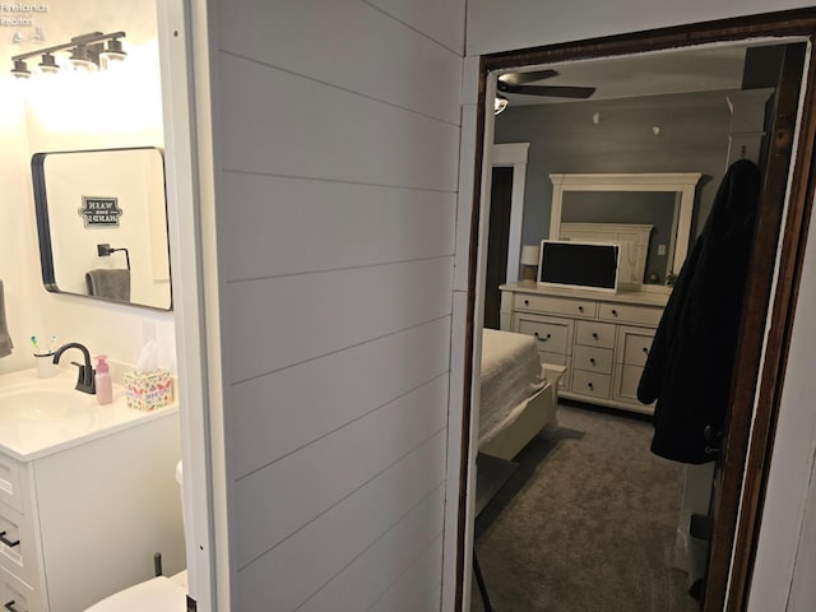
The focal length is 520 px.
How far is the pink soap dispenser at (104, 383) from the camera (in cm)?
195.4
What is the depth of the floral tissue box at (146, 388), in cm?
189.6
